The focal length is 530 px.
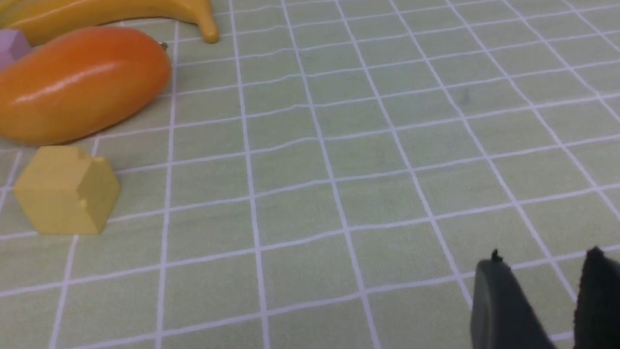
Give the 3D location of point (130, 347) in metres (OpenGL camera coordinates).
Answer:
(-0.080, -0.078, -0.244)

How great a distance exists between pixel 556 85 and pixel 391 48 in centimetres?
12.7

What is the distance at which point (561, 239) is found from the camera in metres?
0.268

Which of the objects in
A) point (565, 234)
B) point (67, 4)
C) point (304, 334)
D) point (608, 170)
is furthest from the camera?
point (67, 4)

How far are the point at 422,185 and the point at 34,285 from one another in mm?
210

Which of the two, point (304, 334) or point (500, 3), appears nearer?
point (304, 334)

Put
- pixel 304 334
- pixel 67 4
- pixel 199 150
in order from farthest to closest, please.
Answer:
pixel 67 4, pixel 199 150, pixel 304 334

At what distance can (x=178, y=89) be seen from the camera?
396mm

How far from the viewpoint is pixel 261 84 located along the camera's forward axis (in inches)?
15.52

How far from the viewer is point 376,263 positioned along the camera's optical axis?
266 millimetres

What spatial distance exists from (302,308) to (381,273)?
0.042 metres

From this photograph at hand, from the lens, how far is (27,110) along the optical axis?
32.6 cm

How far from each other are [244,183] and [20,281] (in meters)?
0.124

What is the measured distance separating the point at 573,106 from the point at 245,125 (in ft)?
0.720

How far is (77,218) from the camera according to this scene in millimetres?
287

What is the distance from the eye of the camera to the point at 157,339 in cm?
24.6

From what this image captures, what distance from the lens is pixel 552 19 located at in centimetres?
43.4

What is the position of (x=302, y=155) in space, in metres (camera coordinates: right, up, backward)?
(-0.005, 0.012, -0.331)

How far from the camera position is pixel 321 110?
14.34 inches

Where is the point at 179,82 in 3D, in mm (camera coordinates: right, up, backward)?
(-97, 68, -402)

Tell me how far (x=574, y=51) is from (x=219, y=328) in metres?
0.330

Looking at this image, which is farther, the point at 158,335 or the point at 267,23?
the point at 267,23
